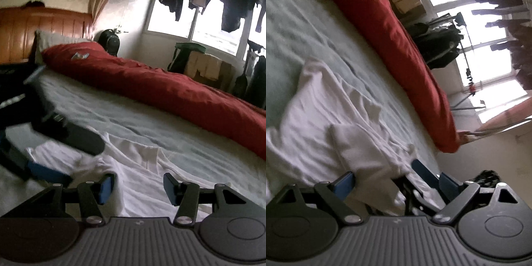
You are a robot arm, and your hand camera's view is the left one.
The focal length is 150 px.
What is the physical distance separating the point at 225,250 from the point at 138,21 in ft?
8.540

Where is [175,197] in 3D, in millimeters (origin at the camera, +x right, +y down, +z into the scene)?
(28, 42, 91)

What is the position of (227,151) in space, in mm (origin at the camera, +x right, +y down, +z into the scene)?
(255, 48, 354)

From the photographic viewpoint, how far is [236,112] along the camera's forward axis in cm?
39.9

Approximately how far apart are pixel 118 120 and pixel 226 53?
2067 mm

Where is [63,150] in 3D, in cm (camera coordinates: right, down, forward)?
(-11.2, 2.7, 22.8)

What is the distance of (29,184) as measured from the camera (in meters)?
0.158

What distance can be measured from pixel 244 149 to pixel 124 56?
83.26 inches

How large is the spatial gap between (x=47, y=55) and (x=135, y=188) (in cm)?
111.3

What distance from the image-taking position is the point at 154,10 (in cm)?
189.5

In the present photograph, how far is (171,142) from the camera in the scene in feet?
1.118

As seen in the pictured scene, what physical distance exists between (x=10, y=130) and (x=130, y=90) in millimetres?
420

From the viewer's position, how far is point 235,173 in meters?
0.276

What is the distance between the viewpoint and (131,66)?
86.8cm

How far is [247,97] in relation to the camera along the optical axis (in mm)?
1007

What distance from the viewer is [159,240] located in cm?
4.3

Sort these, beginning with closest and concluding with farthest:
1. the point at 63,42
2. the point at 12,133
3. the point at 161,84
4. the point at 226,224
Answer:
the point at 226,224 < the point at 12,133 < the point at 161,84 < the point at 63,42

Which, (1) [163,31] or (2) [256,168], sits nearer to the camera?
(2) [256,168]

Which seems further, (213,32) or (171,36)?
(171,36)

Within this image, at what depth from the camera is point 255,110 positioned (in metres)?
0.510

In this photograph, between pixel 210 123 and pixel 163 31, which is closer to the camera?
pixel 210 123

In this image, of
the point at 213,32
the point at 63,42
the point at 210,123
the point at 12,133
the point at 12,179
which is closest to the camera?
the point at 12,179

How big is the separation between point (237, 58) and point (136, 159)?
2169 mm
